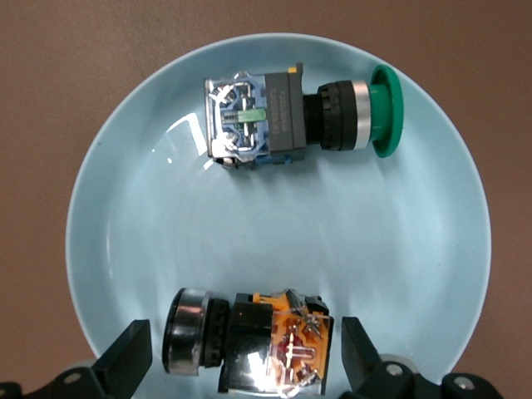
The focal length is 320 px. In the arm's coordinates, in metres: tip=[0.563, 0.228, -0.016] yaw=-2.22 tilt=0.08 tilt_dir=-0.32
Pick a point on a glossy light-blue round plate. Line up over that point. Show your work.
Glossy light-blue round plate: pixel (415, 249)
Spot straight below the gripper: (248, 324)
Gap right in the picture ≈ 0.083 m
Gap up in the picture ≈ 0.038 m
Picture right, in the arm's axes = (cos(yaw), sin(yaw)) = (cos(-2.22), sin(-2.22)) = (-0.605, -0.797)
Picture up, in the arm's axes = (-sin(yaw), cos(yaw)) = (0.797, -0.605)
Move = gap right × picture right + gap up × picture up = 0.083 × (-0.605, -0.797) + 0.038 × (0.797, -0.605) = (-0.020, -0.089) m
New position = tip + move = (0.563, 0.228) + (-0.020, -0.089) = (0.543, 0.139) m
Distance to move = √((-0.020)² + (-0.089)²) = 0.091 m
Already lined up (within 0.02 m)? 0.091 ≥ 0.02, so no
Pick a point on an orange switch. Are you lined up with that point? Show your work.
Orange switch: pixel (249, 341)
Spot straight below the gripper: (248, 324)
Gap right in the picture ≈ 0.005 m
Gap up in the picture ≈ 0.007 m (measured parallel to the ground, though from here the point appears below the landing spot)
Picture right, in the arm's axes = (cos(yaw), sin(yaw)) = (cos(-2.22), sin(-2.22)) = (-0.605, -0.797)
Picture up, in the arm's axes = (-sin(yaw), cos(yaw)) = (0.797, -0.605)
Move = gap right × picture right + gap up × picture up = 0.005 × (-0.605, -0.797) + 0.007 × (0.797, -0.605) = (0.003, -0.008) m
New position = tip + move = (0.563, 0.228) + (0.003, -0.008) = (0.566, 0.220) m
Distance to move = √(0.003² + (-0.008)²) = 0.009 m
Lined up (within 0.02 m)? 0.009 < 0.02, so yes
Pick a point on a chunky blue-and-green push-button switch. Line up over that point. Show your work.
Chunky blue-and-green push-button switch: pixel (290, 116)
Spot straight below the gripper: (248, 324)
Gap right in the picture ≈ 0.022 m
Gap up in the picture ≈ 0.096 m
Picture right, in the arm's axes = (cos(yaw), sin(yaw)) = (cos(-2.22), sin(-2.22)) = (-0.605, -0.797)
Picture up, in the arm's axes = (-sin(yaw), cos(yaw)) = (0.797, -0.605)
Move = gap right × picture right + gap up × picture up = 0.022 × (-0.605, -0.797) + 0.096 × (0.797, -0.605) = (0.063, -0.076) m
New position = tip + move = (0.563, 0.228) + (0.063, -0.076) = (0.626, 0.152) m
Distance to move = √(0.063² + (-0.076)²) = 0.099 m
Already lined up (within 0.02 m)? 0.099 ≥ 0.02, so no
